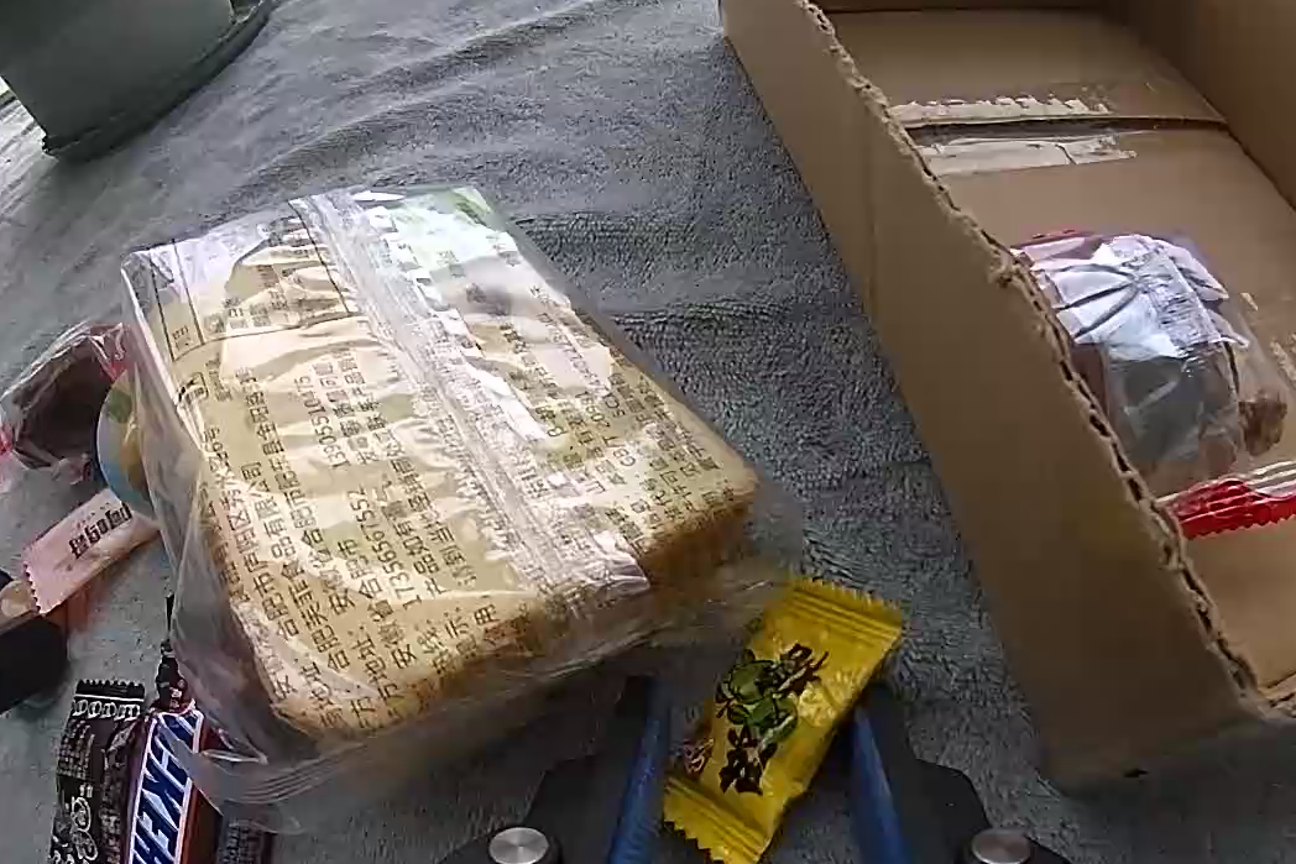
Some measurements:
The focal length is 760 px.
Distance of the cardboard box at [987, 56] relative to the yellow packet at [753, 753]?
221 mm

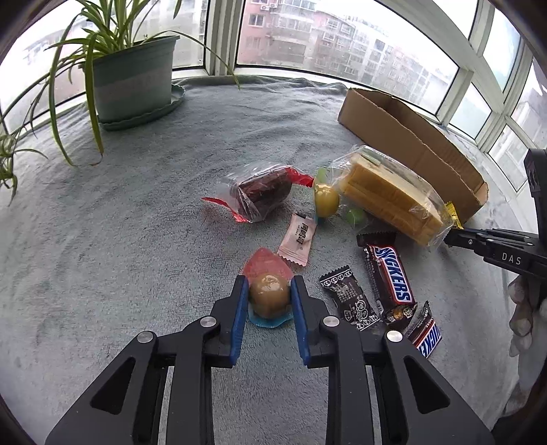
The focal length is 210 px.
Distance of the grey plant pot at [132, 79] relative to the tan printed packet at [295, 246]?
265 mm

